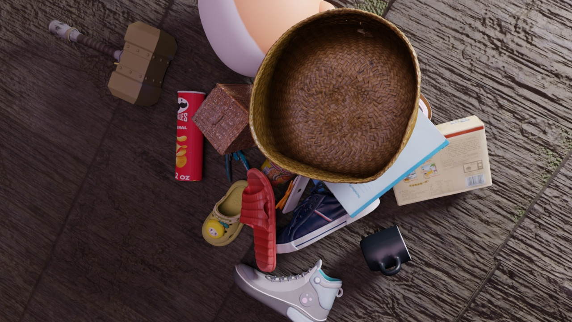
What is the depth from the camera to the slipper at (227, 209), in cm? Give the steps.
Edges: (247, 181), (208, 242)
Physical size parallel to the image plane ≈ 18.1 cm
Size in pixels = sqrt((247 - 208)^2 + (242 - 181)^2) = 72 px
Focal length ≈ 410 px
Distance from the camera = focal length * physical size / size in pixels = 410 * 18.1 / 72 = 103.1 cm
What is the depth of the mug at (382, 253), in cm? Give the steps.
Edges: (376, 231), (395, 274)
Physical size parallel to the image plane ≈ 10.6 cm
Size in pixels = sqrt((395 - 376)^2 + (274 - 231)^2) = 47 px
Distance from the camera = focal length * physical size / size in pixels = 410 * 10.6 / 47 = 92.5 cm
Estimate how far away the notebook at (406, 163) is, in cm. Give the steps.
Edges: (338, 201), (435, 125)
Physical size parallel to the image plane ≈ 25.9 cm
Size in pixels = sqrt((435 - 338)^2 + (201 - 125)^2) = 123 px
Distance from the camera = focal length * physical size / size in pixels = 410 * 25.9 / 123 = 86.3 cm
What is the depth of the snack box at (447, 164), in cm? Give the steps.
Edges: (392, 188), (489, 166)
Physical size parallel to the image plane ≈ 22.0 cm
Size in pixels = sqrt((489 - 392)^2 + (188 - 166)^2) = 99 px
Distance from the camera = focal length * physical size / size in pixels = 410 * 22.0 / 99 = 91.1 cm
